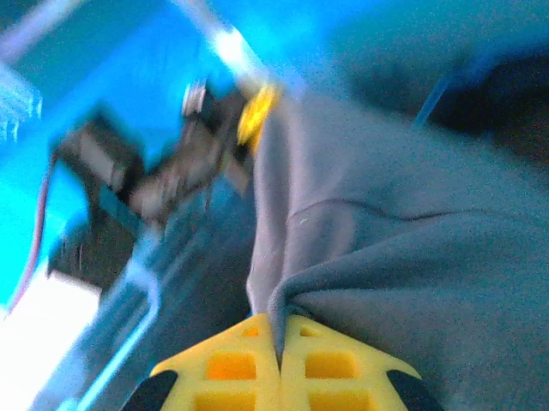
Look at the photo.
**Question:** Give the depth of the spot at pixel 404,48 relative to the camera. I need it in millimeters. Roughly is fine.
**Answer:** 507

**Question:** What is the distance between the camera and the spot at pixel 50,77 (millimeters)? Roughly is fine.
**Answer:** 565

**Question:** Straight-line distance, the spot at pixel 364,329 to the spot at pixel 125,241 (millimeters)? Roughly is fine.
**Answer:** 286

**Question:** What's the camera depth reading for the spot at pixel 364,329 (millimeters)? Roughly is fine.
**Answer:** 91

